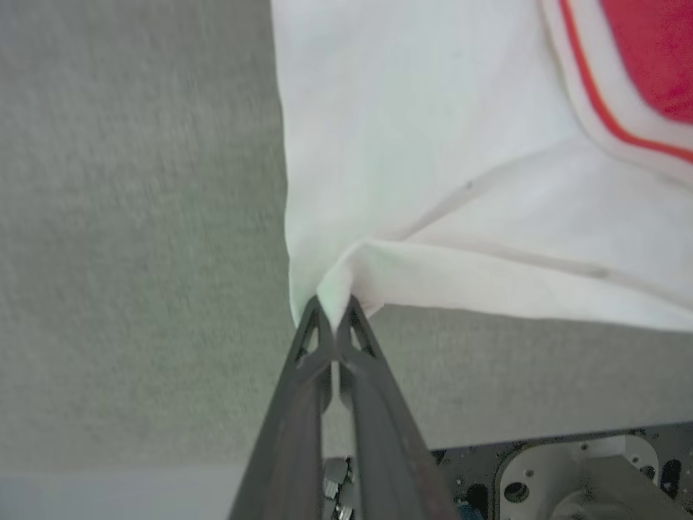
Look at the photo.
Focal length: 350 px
How far into the scene is the point at (612, 31), counting from the camera (millimetres)? Tell me briefly. Answer: Somewhere near 98 millimetres.
Which of the point at (28, 61) and the point at (684, 363) is at the greater distance from the camera? Answer in a sentence. Answer: The point at (684, 363) is further away.
What's the camera's distance to the point at (214, 382) (millimetres)? Answer in a sentence. Answer: Its depth is about 136 millimetres.
